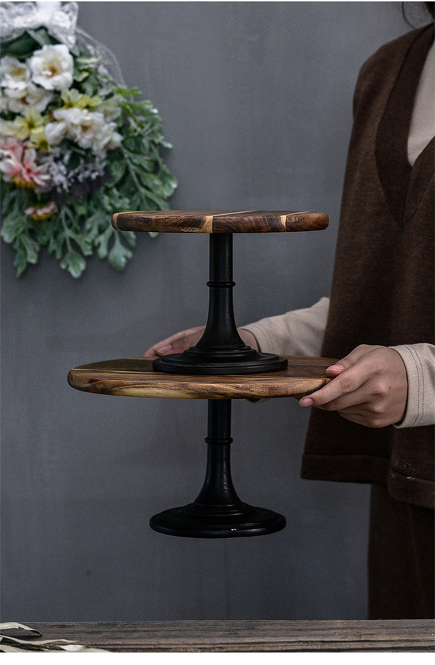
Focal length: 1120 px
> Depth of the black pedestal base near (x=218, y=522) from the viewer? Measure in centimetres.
126.9
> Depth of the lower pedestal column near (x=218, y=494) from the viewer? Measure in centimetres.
131.1
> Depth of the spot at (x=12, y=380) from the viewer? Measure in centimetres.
195.4
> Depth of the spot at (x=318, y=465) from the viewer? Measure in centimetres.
168.3
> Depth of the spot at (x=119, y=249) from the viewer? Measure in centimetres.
190.8
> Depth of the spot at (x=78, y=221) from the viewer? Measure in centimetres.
192.5
